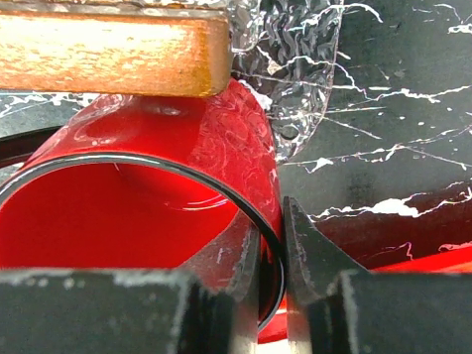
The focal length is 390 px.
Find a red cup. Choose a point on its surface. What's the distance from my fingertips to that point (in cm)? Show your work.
Where the fingertips would meet: at (273, 206), depth ~ 14.9 cm
Red cup: at (143, 178), depth ~ 18.1 cm
Ahead = object depth - fingertip depth = 18.1 - 14.9 = 3.2 cm
Right of the fingertips ~ -6.2 cm
Down from the fingertips ~ -0.9 cm
Straight-line distance = sqrt(ahead**2 + right**2 + down**2) = sqrt(3.2**2 + (-6.2)**2 + (-0.9)**2) = 7.0 cm
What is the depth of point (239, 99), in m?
0.151
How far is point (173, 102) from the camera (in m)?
0.122
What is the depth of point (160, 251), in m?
0.161
